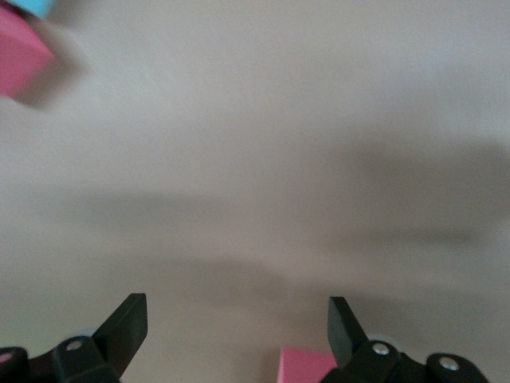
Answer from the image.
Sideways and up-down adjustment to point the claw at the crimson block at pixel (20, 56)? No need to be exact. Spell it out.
nineteen centimetres to the left; seventeen centimetres up

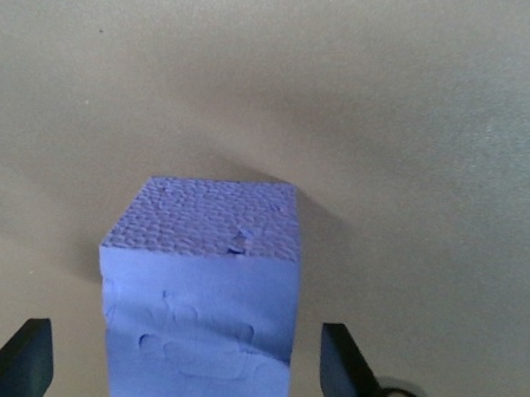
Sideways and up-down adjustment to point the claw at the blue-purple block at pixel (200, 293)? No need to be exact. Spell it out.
one centimetre to the right; three centimetres up

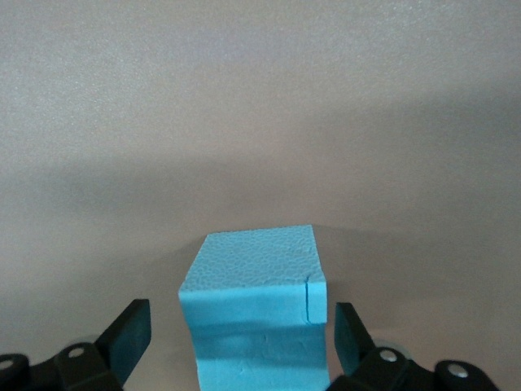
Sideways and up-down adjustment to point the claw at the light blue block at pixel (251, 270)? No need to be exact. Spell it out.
one centimetre to the right; three centimetres up

